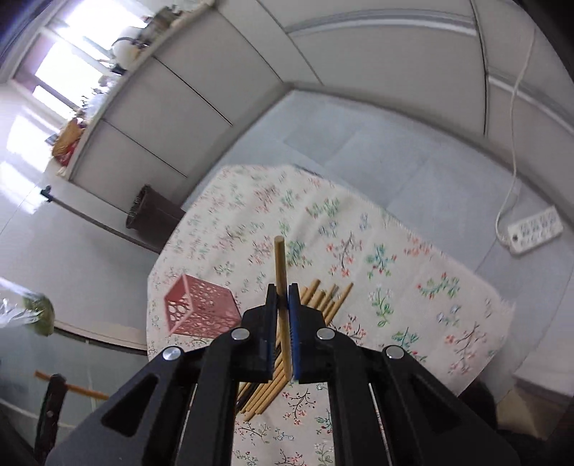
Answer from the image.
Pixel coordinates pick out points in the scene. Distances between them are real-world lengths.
Please compute the straight-line distance between the point at column 284, row 185 and the point at column 164, row 232.
The point at column 284, row 185 and the point at column 164, row 232 are 90.7cm apart.
what depth is the point at column 325, row 262 at
The photo places the point at column 325, row 262 at a depth of 30.1cm.
distance camera the point at column 164, row 232
Along the camera's viewing axis, the point at column 164, row 232 is 105.3cm out.
